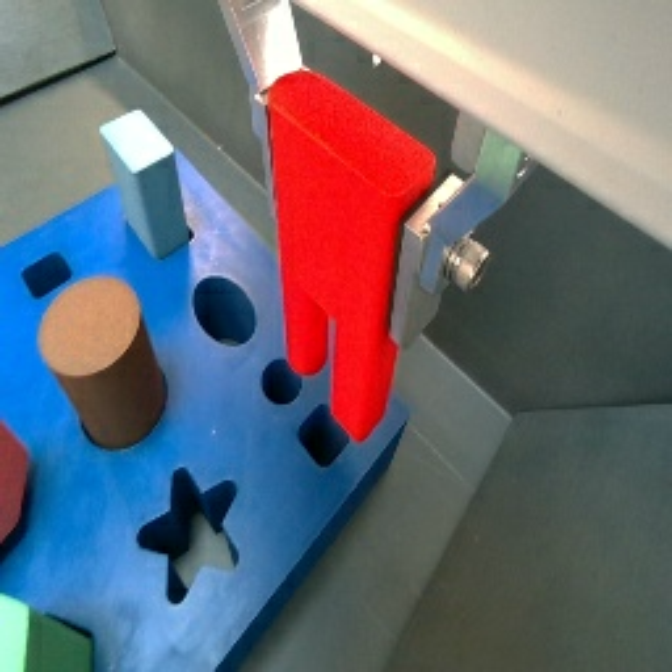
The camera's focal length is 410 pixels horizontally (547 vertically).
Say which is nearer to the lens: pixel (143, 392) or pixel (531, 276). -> Pixel (143, 392).
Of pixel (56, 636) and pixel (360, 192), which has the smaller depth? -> Pixel (360, 192).
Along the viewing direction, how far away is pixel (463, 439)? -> Approximately 27.6 cm.
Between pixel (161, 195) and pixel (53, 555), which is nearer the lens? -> Pixel (53, 555).
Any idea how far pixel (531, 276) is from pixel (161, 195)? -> Approximately 22.6 cm.
